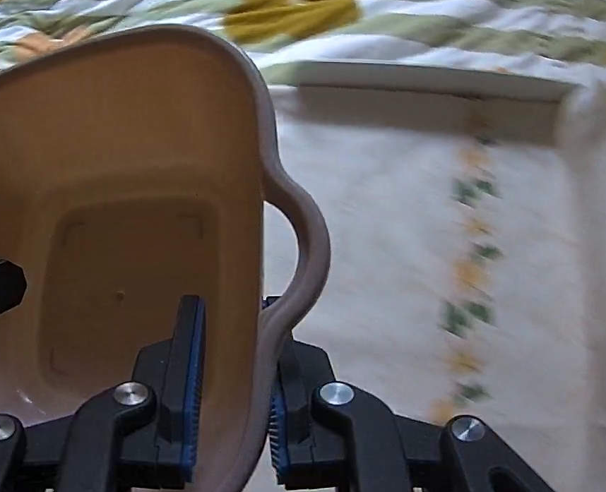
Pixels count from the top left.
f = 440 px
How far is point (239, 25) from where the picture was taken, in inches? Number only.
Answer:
30.1
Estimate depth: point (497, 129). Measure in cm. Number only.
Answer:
34.3
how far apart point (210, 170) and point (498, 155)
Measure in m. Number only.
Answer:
0.267
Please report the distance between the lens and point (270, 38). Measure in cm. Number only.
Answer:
73.5
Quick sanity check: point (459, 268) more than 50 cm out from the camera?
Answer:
No
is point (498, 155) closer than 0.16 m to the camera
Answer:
No
